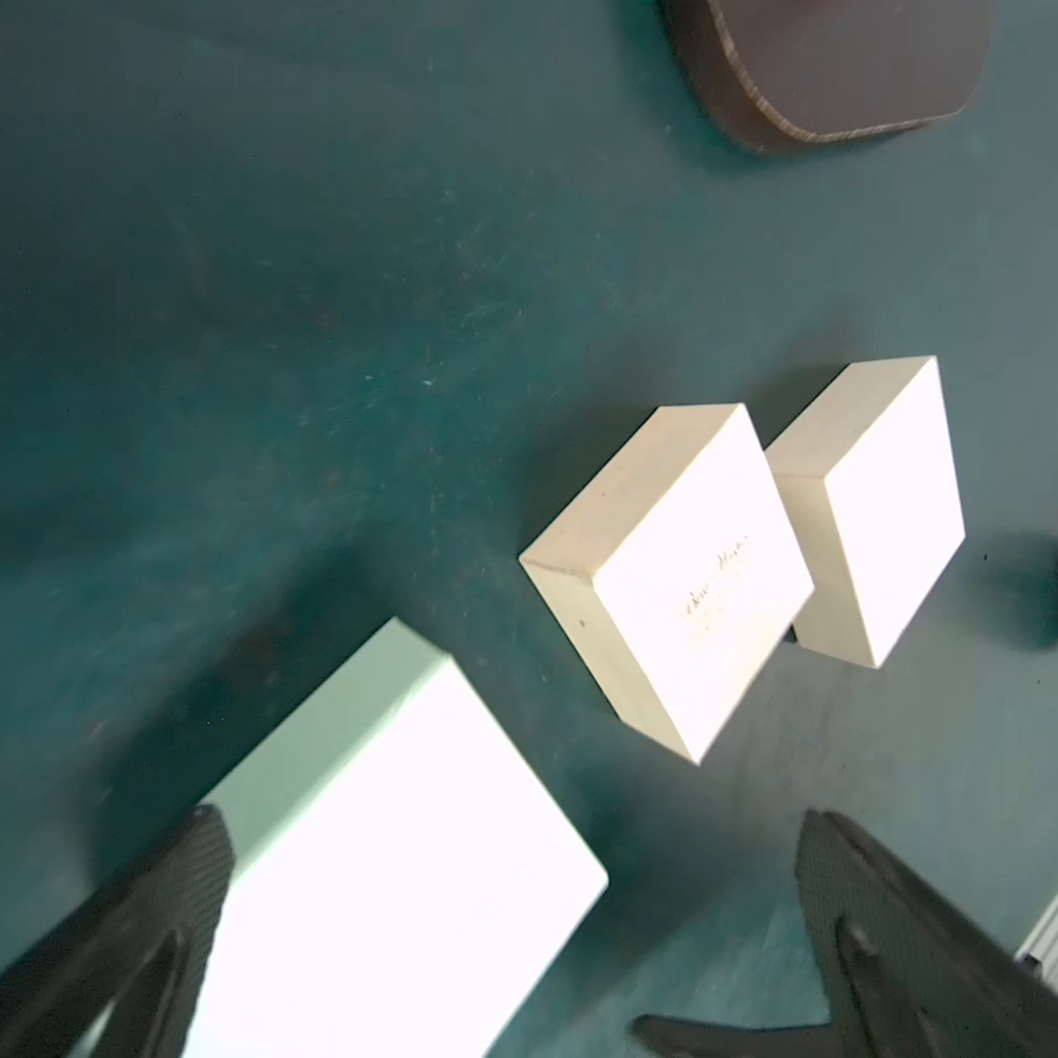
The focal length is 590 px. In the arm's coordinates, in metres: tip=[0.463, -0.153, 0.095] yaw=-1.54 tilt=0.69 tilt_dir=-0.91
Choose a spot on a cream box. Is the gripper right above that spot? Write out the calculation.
Cream box: pixel (695, 579)
Spot straight below the gripper: (408, 739)
Error right in the picture ≈ 0.094 m
Error up in the picture ≈ 0.024 m
Picture right, in the arm's axes = (cos(yaw), sin(yaw)) = (cos(-1.54), sin(-1.54)) = (0.031, -1.000)
Picture up, in the arm's axes = (-sin(yaw), cos(yaw)) = (1.000, 0.031)
Move = error right × picture right + error up × picture up = 0.094 × (0.031, -1.000) + 0.024 × (1.000, 0.031) = (0.027, -0.093) m
New position = tip + move = (0.463, -0.153) + (0.027, -0.093) = (0.490, -0.246) m
Distance to move = √(0.027² + (-0.093)²) = 0.097 m
Lined up (within 0.02 m)? 0.097 ≥ 0.02, so no
